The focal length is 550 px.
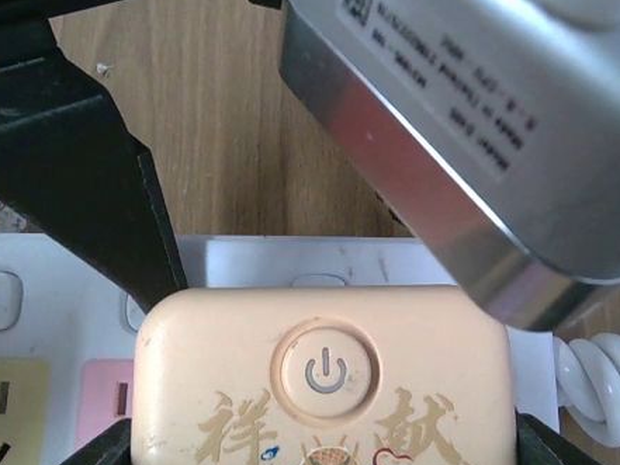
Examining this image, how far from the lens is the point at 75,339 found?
13.7 cm

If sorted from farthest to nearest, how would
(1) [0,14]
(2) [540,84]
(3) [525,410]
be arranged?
(3) [525,410]
(1) [0,14]
(2) [540,84]

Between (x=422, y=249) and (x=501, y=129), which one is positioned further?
(x=422, y=249)

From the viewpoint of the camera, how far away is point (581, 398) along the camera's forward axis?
5.48 inches

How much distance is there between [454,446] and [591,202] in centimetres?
4.6

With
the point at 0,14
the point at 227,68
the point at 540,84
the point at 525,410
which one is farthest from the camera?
the point at 227,68

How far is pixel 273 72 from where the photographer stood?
19.1 centimetres

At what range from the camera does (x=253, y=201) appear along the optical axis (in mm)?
179

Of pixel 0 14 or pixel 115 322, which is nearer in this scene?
pixel 0 14

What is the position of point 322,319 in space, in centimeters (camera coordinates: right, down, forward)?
(0.2, 1.3, 7.9)

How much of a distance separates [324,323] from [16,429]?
9.6cm

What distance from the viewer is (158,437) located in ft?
0.248

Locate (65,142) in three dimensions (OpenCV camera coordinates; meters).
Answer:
(-0.033, -0.012, 0.075)

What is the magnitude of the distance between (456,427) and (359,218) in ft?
0.348

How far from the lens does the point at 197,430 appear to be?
76 millimetres

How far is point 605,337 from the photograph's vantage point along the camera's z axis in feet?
0.464

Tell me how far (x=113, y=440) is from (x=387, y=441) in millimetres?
41

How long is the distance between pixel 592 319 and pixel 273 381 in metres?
0.132

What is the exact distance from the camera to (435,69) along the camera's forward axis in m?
0.051

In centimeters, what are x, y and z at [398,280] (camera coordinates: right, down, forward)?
(2.3, 1.2, 14.1)

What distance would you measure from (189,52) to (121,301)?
9.6cm

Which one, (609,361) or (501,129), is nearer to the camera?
(501,129)

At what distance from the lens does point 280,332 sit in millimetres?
79
